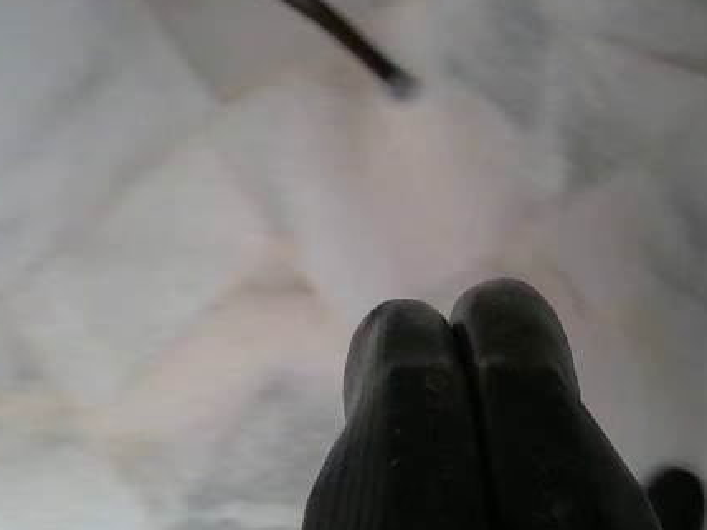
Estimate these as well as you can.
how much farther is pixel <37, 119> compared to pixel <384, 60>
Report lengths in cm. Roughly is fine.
13 centimetres
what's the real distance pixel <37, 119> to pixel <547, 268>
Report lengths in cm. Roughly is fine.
59 centimetres
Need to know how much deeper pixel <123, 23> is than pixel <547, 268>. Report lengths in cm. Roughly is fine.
15 centimetres
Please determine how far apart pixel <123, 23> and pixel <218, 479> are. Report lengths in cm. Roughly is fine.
52 centimetres
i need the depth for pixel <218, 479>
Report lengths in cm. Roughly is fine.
64 centimetres
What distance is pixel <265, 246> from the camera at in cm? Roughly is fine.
68 centimetres
